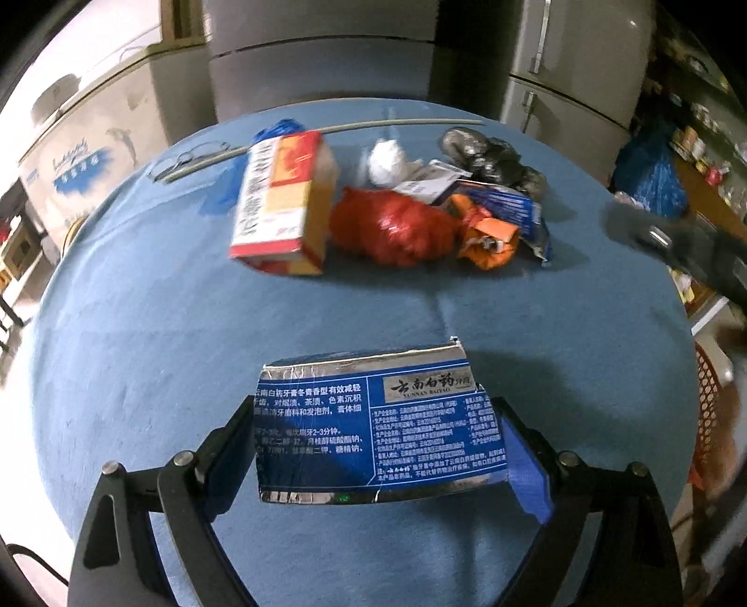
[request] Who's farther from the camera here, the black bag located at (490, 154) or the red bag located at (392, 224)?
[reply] The black bag.
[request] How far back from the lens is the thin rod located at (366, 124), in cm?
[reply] Roughly 36.0 centimetres.
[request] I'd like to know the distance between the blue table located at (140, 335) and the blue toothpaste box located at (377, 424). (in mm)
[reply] That's roughly 174 millimetres.
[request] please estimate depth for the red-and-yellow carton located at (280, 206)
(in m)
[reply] The depth is 0.136 metres.
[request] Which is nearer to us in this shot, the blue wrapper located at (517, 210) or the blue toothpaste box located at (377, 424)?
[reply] Closer: the blue toothpaste box
